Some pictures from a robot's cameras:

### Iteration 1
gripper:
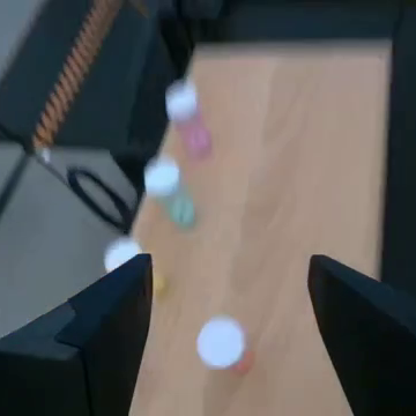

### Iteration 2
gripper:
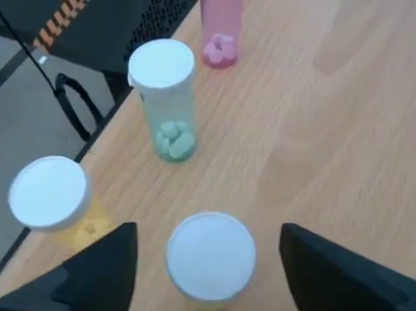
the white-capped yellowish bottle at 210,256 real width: 26 millimeters.
